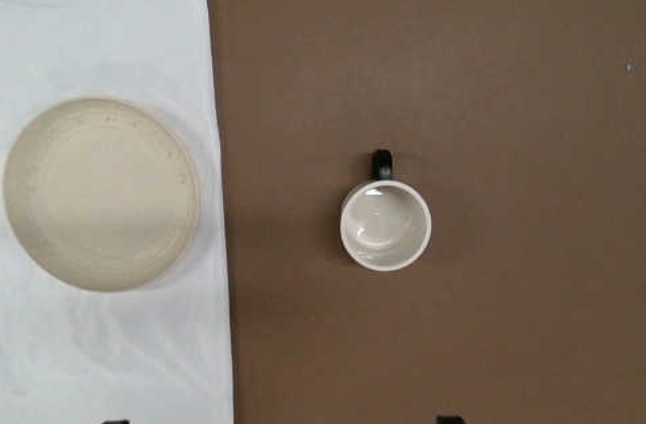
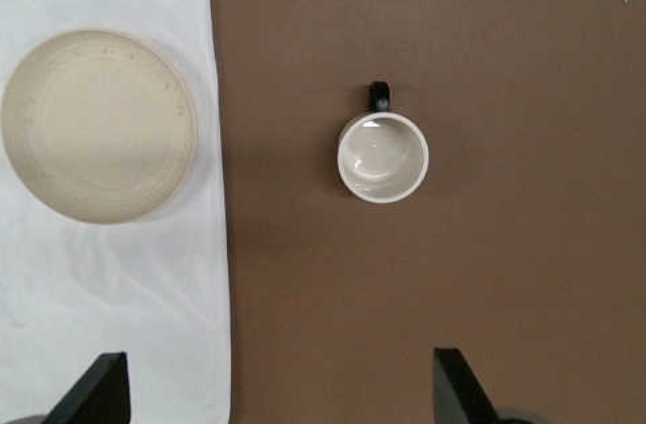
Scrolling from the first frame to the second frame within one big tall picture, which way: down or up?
Down.
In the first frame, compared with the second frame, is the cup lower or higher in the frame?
Lower.
